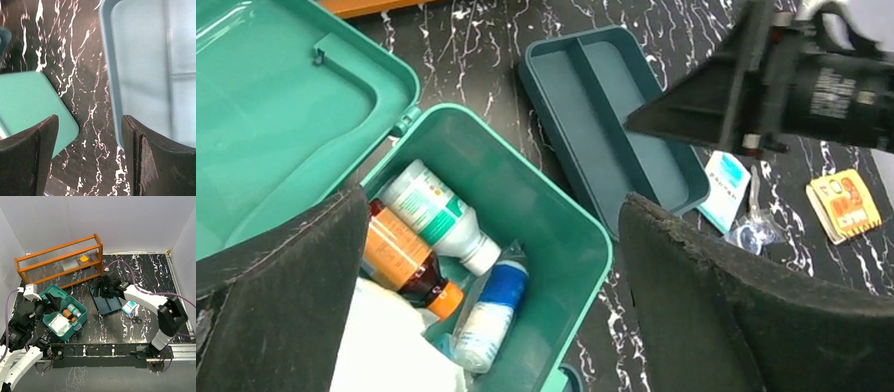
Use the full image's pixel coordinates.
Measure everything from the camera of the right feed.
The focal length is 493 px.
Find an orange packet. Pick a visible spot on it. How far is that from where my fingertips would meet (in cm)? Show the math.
Where the fingertips would meet: at (490, 202), depth ≈ 14.9 cm
Orange packet: at (839, 203), depth ≈ 62.9 cm
Ahead = object depth − fingertip depth = 62.9 − 14.9 = 48.0 cm
Right of the fingertips ≈ 44.7 cm
Down from the fingertips ≈ 6.3 cm
Distance = √(ahead² + right² + down²) = √(48.0² + 44.7² + 6.3²) = 65.9 cm
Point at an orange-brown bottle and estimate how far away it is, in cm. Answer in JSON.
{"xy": [398, 256], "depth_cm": 34.3}
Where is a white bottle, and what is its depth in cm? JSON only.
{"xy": [434, 213], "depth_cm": 36.5}
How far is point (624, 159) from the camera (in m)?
0.510
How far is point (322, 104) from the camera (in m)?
0.321
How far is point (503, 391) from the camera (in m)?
0.300
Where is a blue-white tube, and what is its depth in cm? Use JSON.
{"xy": [486, 304], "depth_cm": 35.8}
